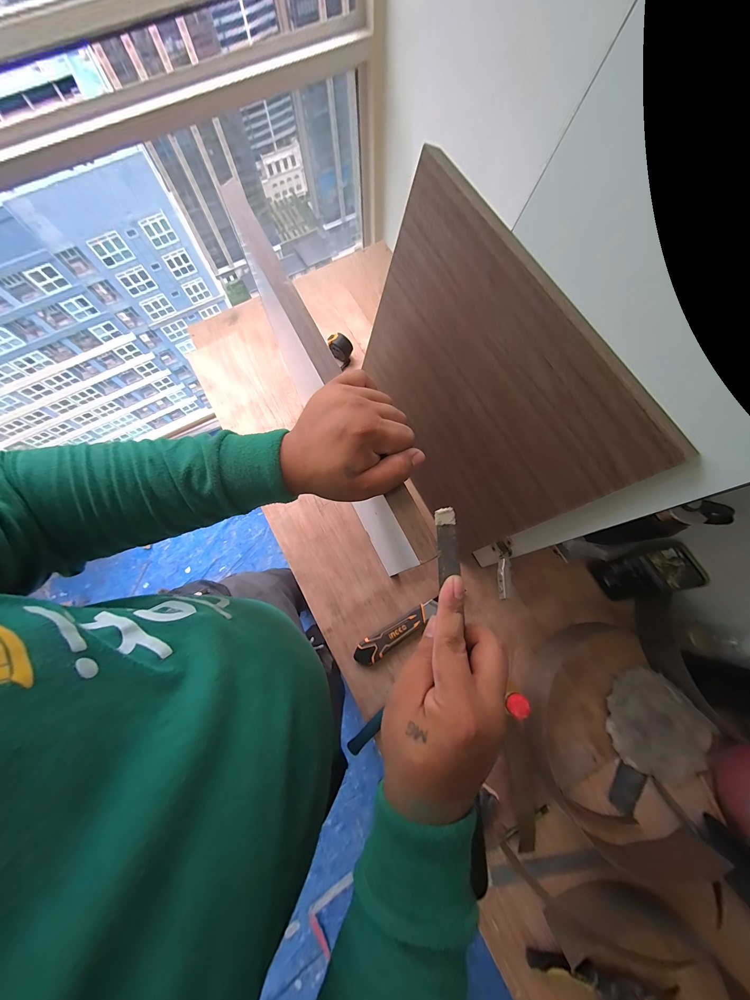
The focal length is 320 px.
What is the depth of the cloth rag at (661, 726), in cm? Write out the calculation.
Endpoints: (614, 681), (705, 771)
Actual span ≈ 24.1 cm
Apparent span = √((705 − 614)² + (771 − 681)²) = 128 px
Distance from the camera = focal length × actual span / apparent span = 320 × 24.1 / 128 = 60.2 cm
